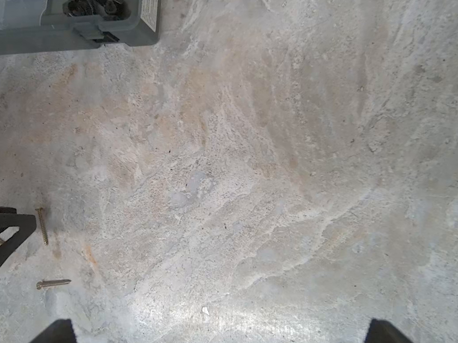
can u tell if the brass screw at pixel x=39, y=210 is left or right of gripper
Left, that's it.
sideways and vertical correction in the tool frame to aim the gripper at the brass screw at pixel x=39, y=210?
Shift 19.2 centimeters left and 9.9 centimeters down.
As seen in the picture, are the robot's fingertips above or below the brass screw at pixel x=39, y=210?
In the picture, the robot's fingertips are below the brass screw at pixel x=39, y=210.
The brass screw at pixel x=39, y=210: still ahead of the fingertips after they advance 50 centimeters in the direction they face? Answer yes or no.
No
